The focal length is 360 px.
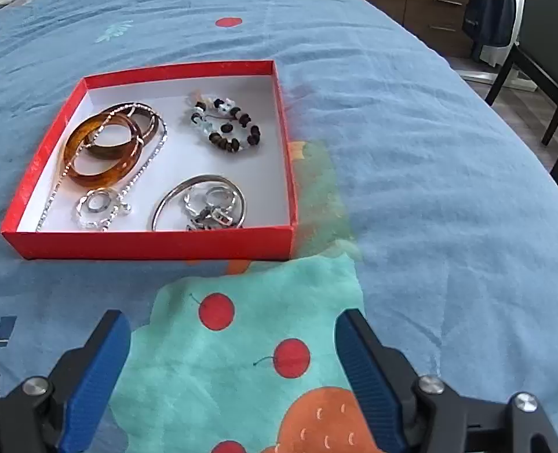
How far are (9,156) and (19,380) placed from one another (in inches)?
9.36

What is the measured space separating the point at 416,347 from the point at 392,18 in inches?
66.71

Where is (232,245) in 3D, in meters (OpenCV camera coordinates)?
(-0.027, 0.011, 0.210)

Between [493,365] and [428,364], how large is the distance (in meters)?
0.04

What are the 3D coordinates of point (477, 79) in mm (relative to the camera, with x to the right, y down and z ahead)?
(1015, -714, 1467)

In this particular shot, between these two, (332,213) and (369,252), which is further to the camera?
(332,213)

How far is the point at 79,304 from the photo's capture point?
20.1cm

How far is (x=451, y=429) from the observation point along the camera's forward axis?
61 millimetres

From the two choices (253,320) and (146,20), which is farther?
(146,20)

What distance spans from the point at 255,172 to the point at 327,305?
0.12 meters

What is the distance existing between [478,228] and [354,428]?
16.4 centimetres

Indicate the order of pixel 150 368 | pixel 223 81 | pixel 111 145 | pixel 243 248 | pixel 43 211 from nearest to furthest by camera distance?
pixel 150 368 → pixel 243 248 → pixel 43 211 → pixel 111 145 → pixel 223 81

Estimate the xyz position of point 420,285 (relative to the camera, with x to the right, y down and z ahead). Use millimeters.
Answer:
(88, 36, 205)

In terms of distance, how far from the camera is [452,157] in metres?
0.28

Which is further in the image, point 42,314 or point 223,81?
point 223,81

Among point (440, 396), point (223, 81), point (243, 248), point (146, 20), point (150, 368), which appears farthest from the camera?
point (146, 20)

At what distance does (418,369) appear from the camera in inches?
6.84

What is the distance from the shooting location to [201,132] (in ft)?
1.00

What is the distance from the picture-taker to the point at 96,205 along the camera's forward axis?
9.94 inches

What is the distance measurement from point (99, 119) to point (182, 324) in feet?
0.67

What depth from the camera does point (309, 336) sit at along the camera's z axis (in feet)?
0.62

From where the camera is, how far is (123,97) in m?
0.33

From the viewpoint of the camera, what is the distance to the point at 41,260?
217 mm
